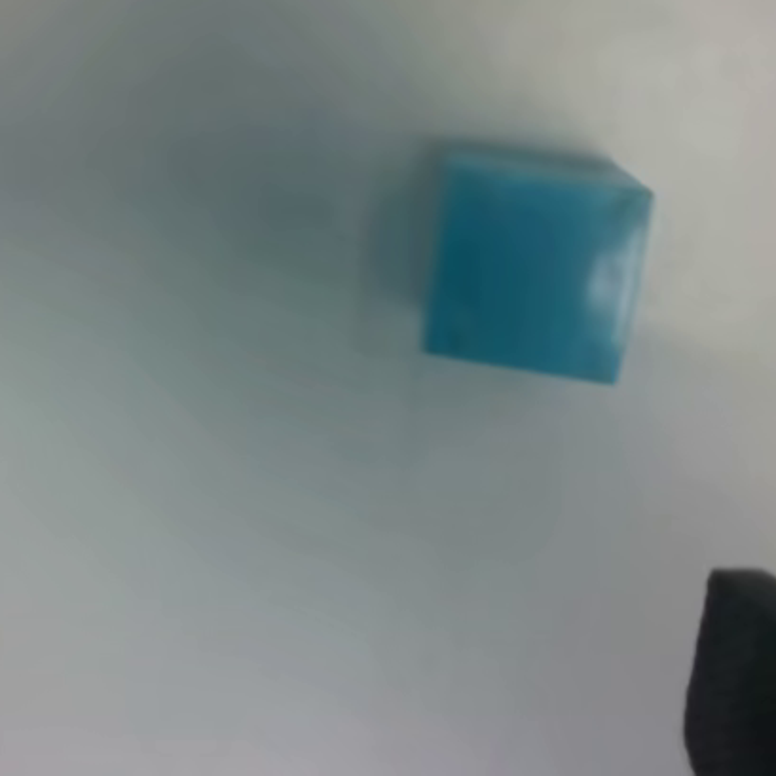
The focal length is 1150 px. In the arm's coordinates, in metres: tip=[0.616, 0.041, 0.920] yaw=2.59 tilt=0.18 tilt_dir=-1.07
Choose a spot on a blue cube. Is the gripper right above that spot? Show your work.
Blue cube: pixel (543, 230)
Where the gripper would land: (379, 229)
Error right in the picture: about 0.038 m
Error up in the picture: about 0.007 m
Picture right, in the arm's axes = (cos(yaw), sin(yaw)) = (cos(2.59), sin(2.59)) = (-0.852, 0.524)
Picture up, in the arm's axes = (-sin(yaw), cos(yaw)) = (-0.524, -0.852)
Move = error right * picture right + error up * picture up = 0.038 * (-0.852, 0.524) + 0.007 * (-0.524, -0.852) = (-0.036, 0.014) m
New position = tip + move = (0.616, 0.041) + (-0.036, 0.014) = (0.580, 0.055) m
Length of the move = sqrt((-0.036)^2 + 0.014^2) = 0.039 m
Lined up (within 0.02 m)? 0.039 >= 0.02, so no
